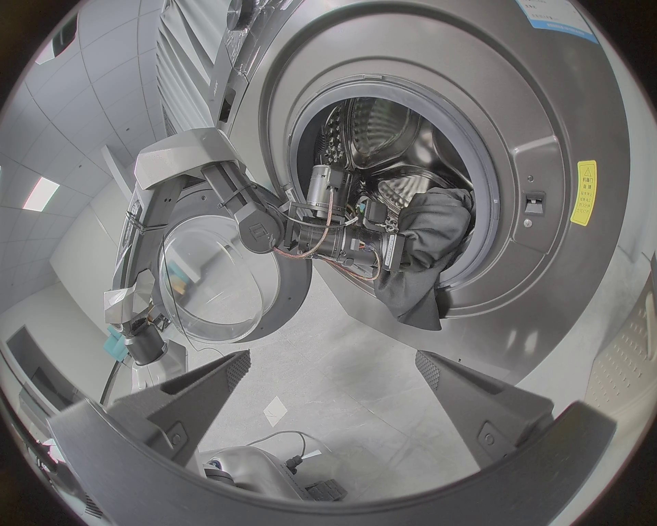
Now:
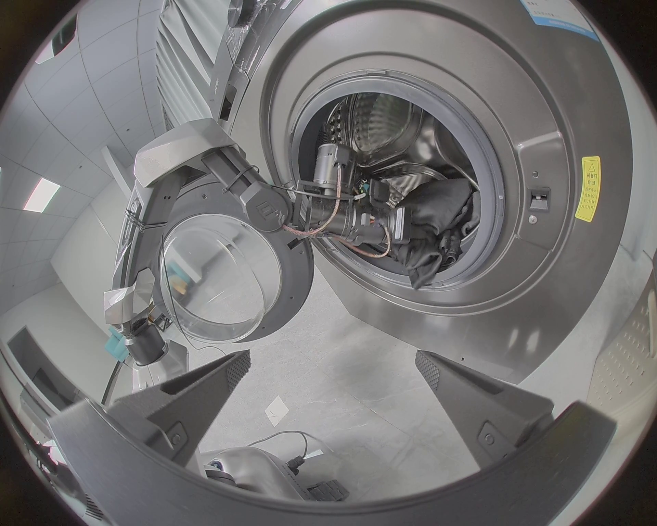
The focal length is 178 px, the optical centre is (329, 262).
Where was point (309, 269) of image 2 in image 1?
[307, 270]
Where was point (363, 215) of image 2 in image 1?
moved
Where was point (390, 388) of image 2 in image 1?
[388, 389]
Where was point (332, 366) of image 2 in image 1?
[330, 367]
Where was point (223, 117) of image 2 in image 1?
[222, 119]
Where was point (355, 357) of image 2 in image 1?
[353, 357]
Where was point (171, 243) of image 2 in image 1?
[171, 243]
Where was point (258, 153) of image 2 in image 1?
[256, 156]
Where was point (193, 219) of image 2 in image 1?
[193, 220]
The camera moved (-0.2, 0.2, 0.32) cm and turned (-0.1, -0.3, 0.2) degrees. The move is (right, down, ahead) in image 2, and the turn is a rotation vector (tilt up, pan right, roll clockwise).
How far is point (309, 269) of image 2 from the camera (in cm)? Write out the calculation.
In image 1: (307, 270)
Lens distortion: small
Without the rotation = (307, 270) rotated by (0.1, 0.3, -0.2) degrees = (308, 270)
Parallax in x = 308 - 309 = -1 px, too small to triangulate
Estimated depth ~ 42.5 cm
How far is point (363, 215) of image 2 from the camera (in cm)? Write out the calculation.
In image 1: it moved, so can't triangulate
Estimated depth ~ 22.7 cm
